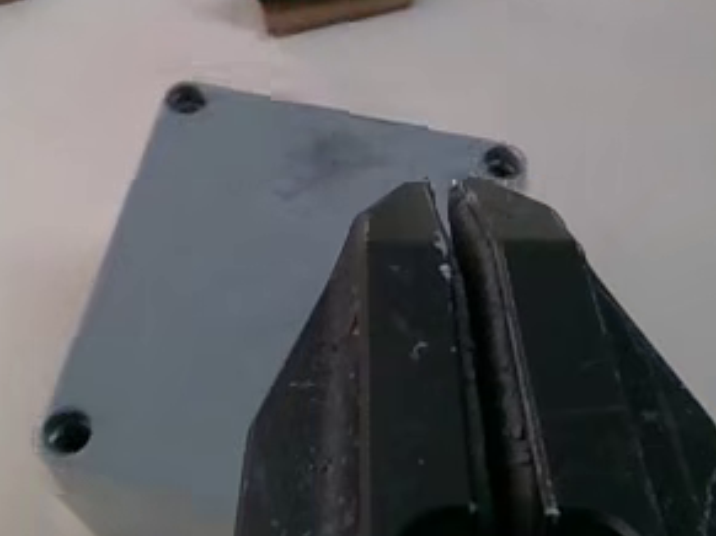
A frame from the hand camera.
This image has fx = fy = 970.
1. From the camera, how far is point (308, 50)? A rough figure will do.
10 in
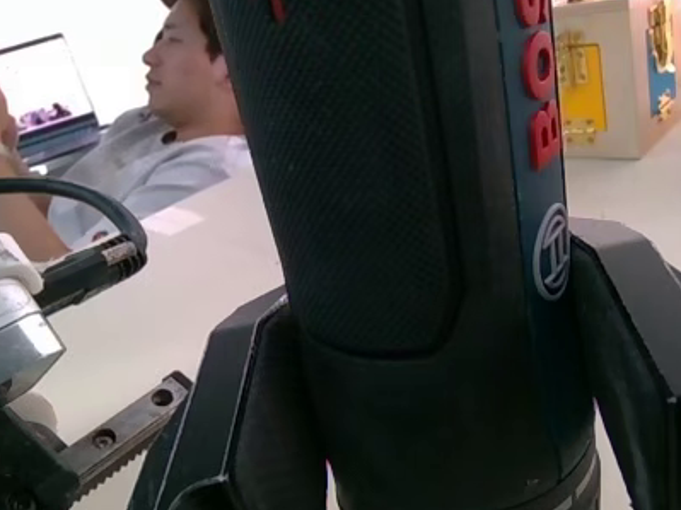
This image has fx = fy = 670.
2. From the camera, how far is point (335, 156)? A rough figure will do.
3 in
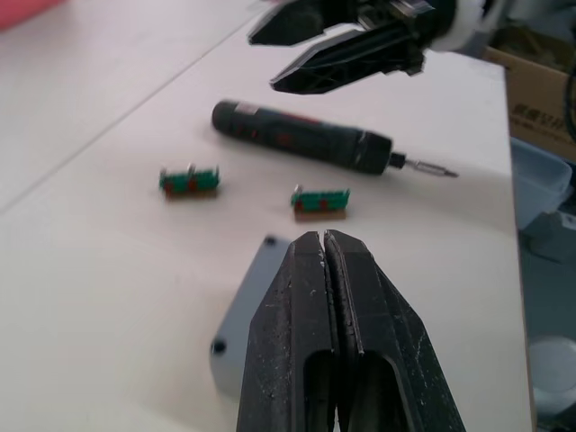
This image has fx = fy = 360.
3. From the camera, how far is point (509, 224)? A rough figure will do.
13 in
